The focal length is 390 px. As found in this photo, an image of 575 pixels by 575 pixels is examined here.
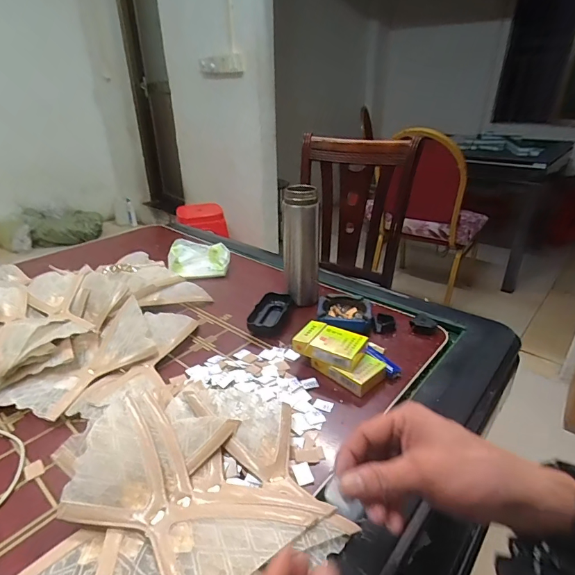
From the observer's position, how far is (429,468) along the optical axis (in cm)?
26.6

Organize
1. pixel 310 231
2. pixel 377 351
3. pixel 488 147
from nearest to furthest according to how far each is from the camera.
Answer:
pixel 377 351 → pixel 310 231 → pixel 488 147

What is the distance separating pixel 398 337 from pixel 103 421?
1.412 feet

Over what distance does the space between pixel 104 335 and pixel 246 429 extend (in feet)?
0.99

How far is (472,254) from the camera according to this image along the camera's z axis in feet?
8.69

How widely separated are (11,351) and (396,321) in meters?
0.56

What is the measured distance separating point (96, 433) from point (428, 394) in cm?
39.0

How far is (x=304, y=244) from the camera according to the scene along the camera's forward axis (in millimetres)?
663

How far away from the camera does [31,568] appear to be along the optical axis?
30.6 centimetres

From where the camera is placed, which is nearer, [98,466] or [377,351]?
[98,466]

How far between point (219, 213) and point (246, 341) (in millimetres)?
1906

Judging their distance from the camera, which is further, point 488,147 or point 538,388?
point 488,147

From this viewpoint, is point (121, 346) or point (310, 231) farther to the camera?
point (310, 231)

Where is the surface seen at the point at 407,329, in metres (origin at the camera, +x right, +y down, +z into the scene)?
(0.198, 0.069, 0.642)

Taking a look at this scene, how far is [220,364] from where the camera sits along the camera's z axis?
21.20 inches

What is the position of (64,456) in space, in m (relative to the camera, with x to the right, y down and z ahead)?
(-0.207, 0.157, 0.360)

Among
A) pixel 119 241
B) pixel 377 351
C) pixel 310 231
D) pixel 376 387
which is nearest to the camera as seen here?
pixel 376 387

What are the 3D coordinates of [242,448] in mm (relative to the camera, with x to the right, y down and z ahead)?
(-48, 170, 408)

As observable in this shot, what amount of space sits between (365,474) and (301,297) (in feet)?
1.41

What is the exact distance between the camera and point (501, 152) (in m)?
2.15

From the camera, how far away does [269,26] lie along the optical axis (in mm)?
2262

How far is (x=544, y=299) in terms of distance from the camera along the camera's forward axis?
2.14 m

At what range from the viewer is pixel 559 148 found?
2.36 m
